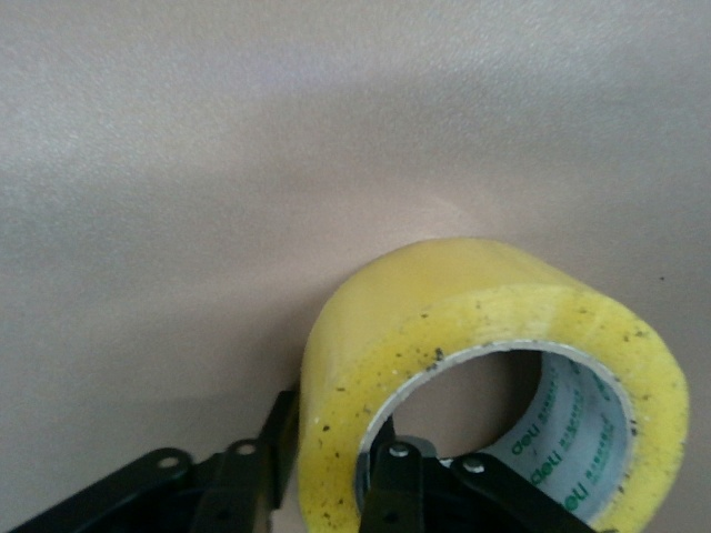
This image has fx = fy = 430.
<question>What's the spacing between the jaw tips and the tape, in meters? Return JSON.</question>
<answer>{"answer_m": 0.091}</answer>
